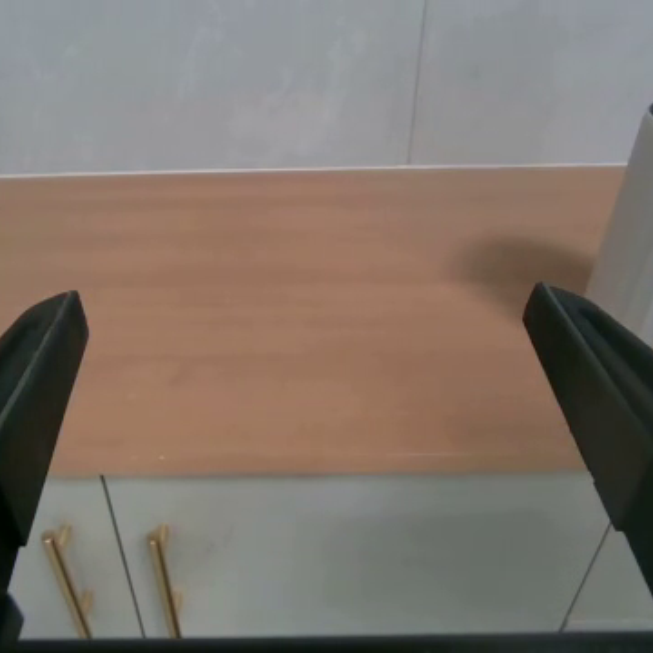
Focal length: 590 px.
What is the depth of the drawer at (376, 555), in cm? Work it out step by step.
Physical size ≈ 36.0 cm
Edge pixels: (126, 558), (592, 553)
Size in pixels = √((592 - 126)² + (558 - 553)²) = 466 px
Depth = focal length · physical size / size in pixels = 590 · 36.0 / 466 = 45.6 cm
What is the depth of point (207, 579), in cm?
46.9
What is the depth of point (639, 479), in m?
0.09
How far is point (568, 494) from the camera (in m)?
0.40
